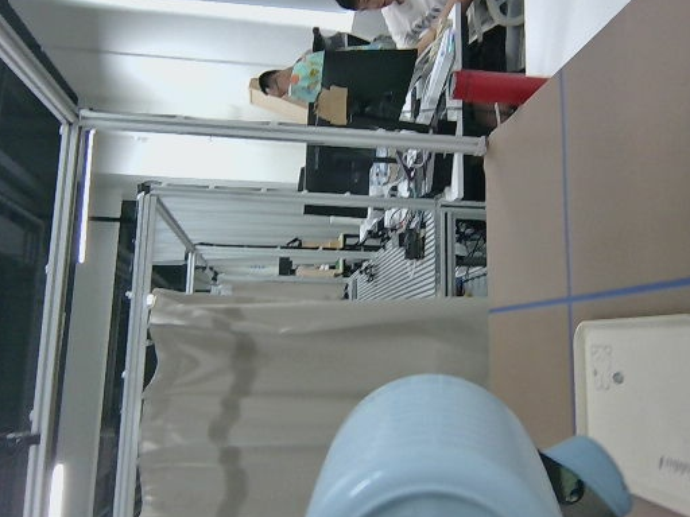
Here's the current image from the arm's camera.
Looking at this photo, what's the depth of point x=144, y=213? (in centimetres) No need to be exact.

199

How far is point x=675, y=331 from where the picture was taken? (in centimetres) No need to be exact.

72

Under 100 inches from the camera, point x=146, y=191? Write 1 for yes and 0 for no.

1

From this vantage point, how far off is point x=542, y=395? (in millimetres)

1101

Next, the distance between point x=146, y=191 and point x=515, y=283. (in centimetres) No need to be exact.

126

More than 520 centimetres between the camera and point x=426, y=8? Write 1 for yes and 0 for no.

0

